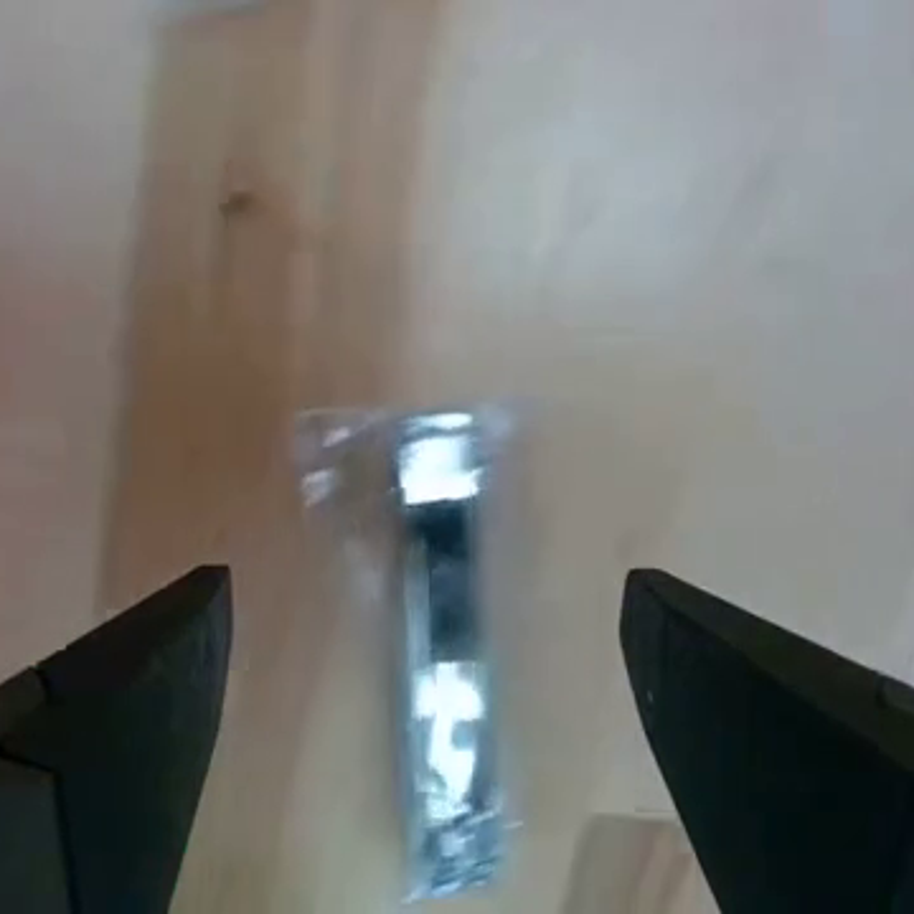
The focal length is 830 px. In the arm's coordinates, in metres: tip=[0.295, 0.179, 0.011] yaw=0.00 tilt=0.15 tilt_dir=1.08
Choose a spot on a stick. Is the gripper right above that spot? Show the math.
Stick: pixel (443, 646)
Spot straight below the gripper: (407, 544)
Gap right in the picture ~ 0.007 m
Gap up in the picture ~ -0.017 m
Picture right, in the arm's axes = (cos(yaw), sin(yaw)) = (cos(0.00), sin(0.00)) = (1.000, 0.000)
Picture up, in the arm's axes = (-sin(yaw), cos(yaw)) = (0.000, 1.000)
Move = gap right * picture right + gap up * picture up = 0.007 * (1.000, 0.000) + (-0.017) * (0.000, 1.000) = (0.007, -0.017) m
Target = tip + move = (0.295, 0.179) + (0.007, -0.017) = (0.302, 0.162) m
Length of the move = sqrt(0.007**2 + (-0.017)**2) = 0.018 m
Lined up (within 0.02 m)? 0.018 < 0.02, so yes
